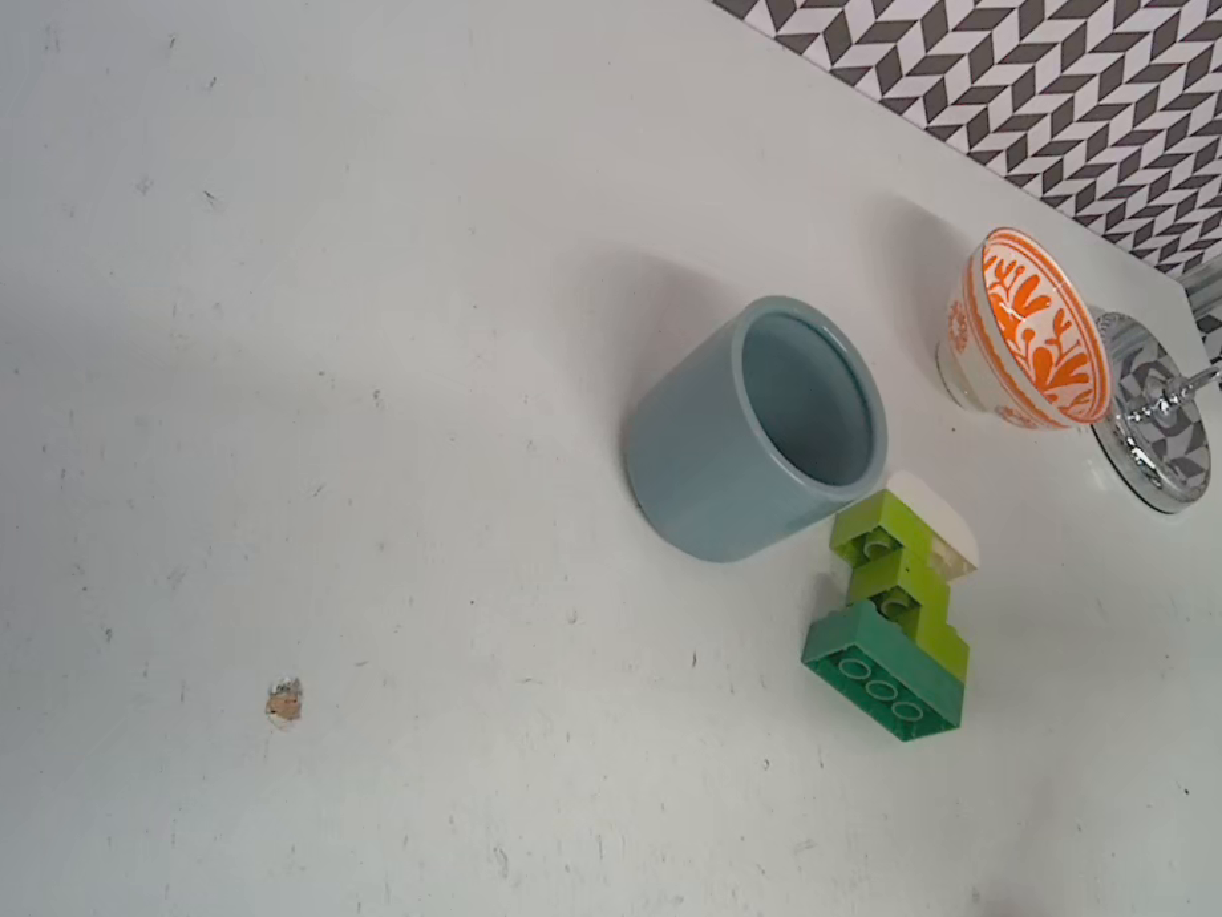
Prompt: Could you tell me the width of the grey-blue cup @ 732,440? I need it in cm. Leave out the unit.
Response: 7.2

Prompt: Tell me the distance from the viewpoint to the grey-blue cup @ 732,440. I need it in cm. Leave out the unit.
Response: 30.6

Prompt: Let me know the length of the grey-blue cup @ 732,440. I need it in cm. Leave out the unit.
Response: 10.3

